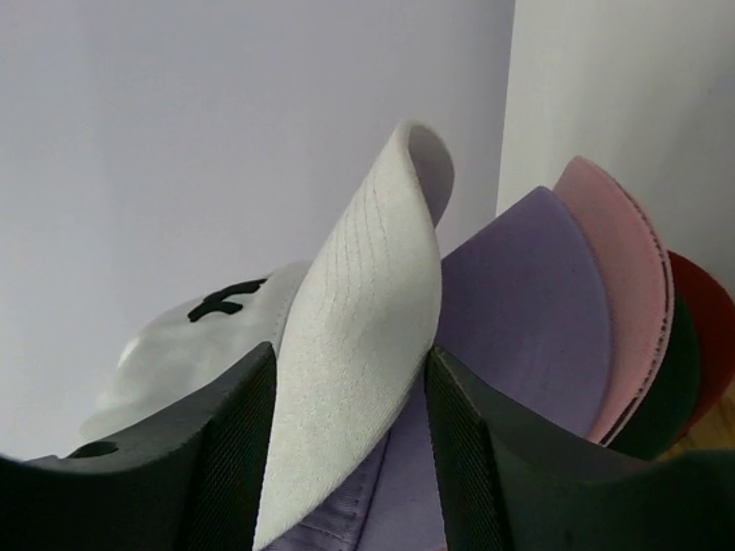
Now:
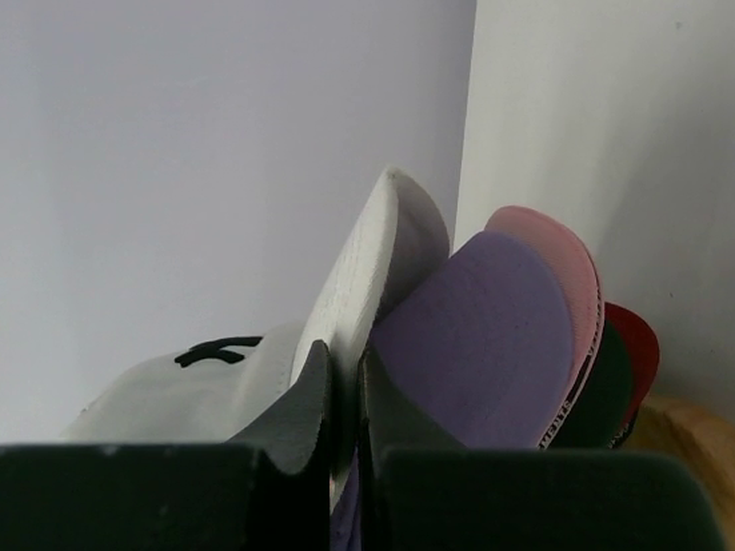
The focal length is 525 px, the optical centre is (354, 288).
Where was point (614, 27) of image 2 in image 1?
[647, 74]
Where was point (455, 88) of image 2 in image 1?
[491, 109]
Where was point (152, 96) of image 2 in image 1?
[201, 126]
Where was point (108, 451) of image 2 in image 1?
on the gripper
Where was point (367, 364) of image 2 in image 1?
on the gripper
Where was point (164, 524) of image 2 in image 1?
on the gripper
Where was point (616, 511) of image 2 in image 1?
on the gripper
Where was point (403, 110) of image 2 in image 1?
[440, 131]
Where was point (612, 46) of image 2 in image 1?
[645, 92]
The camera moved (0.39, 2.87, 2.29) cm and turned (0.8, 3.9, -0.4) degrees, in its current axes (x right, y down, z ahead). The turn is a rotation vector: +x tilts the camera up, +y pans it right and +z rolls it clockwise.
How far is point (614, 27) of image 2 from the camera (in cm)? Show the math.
Match in image 1: (647, 74)
Lens distortion: small
With the camera's turn undone = (647, 74) rotated by (-0.8, -3.9, 0.4) degrees = (602, 92)
Shift in y = 92 - 27 = 65 px
Pixels from centre = 92 - 288 = -196 px
Depth = (focal length * move down - pixels from centre * move ahead) / shift = (525 * 2.87 - (-196) * 2.29) / 65 = (1506.75 - (-448.84)) / 65 = 1955.59 / 65 = 30.1 cm
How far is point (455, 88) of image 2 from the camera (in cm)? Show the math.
Match in image 1: (491, 109)
Lens distortion: small
With the camera's turn undone = (491, 109) rotated by (-0.8, -3.9, 0.4) degrees = (454, 121)
Shift in y = 121 - 88 = 33 px
Pixels from centre = 121 - 288 = -167 px
Depth = (focal length * move down - pixels from centre * move ahead) / shift = (525 * 2.87 - (-167) * 2.29) / 33 = (1506.75 - (-382.43)) / 33 = 1889.18 / 33 = 57.2 cm
